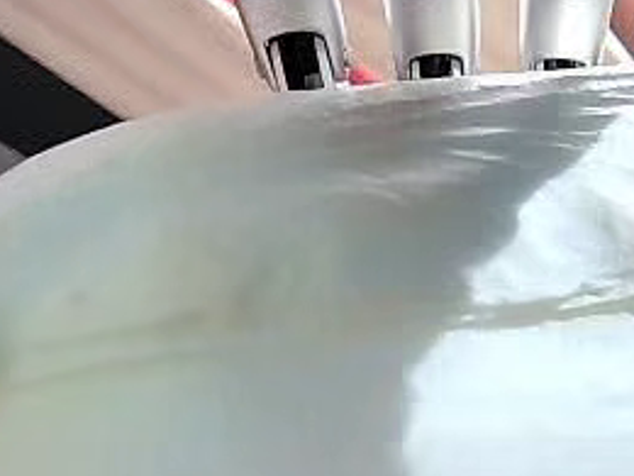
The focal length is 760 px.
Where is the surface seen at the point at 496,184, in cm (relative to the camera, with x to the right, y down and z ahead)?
(2.5, -0.8, 10.5)

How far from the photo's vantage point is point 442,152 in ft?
0.35

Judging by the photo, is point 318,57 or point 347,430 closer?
point 347,430

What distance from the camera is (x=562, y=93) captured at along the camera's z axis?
0.11 metres

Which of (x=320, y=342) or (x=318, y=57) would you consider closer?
(x=320, y=342)

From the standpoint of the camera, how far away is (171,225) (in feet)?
0.33

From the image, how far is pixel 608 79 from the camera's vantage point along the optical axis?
0.12m

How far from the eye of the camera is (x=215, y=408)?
9.4cm

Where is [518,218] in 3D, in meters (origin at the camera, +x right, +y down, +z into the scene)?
(0.028, -0.003, 0.103)

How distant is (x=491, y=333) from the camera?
0.317 ft

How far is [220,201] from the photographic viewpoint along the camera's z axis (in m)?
0.10

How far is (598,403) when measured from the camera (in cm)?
9.2

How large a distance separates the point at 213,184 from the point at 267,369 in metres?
0.03

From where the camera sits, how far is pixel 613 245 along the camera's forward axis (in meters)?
0.10

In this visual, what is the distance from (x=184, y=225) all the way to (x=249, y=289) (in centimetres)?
1.1

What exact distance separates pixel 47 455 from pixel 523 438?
55mm

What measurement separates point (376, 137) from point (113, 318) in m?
0.04

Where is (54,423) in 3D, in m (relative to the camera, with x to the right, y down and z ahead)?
(-0.029, 0.021, 0.094)
